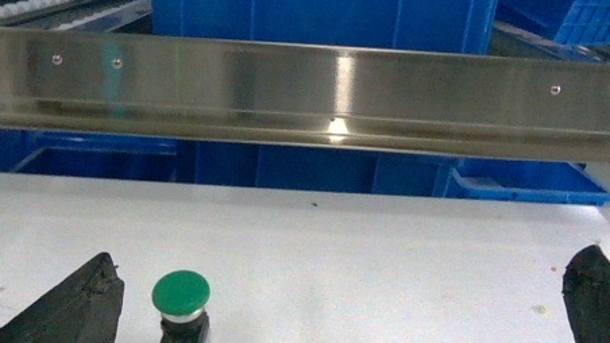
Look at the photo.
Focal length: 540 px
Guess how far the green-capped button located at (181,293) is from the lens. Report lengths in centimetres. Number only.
35.6

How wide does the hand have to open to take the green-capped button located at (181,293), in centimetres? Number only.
3.7

